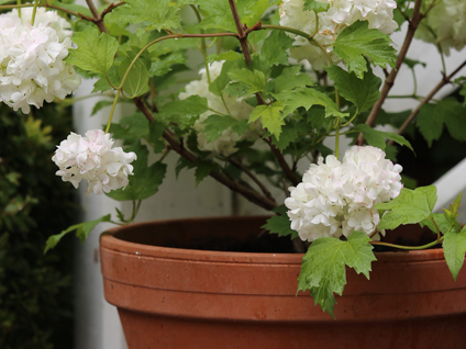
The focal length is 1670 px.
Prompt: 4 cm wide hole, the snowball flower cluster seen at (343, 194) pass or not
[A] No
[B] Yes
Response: A

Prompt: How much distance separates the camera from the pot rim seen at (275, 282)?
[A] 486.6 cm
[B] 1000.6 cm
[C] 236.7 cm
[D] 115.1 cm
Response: D

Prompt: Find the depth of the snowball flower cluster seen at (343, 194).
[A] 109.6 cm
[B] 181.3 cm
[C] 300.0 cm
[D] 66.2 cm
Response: A

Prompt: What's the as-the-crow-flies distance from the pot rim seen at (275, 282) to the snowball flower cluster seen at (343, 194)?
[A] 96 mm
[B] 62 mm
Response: A

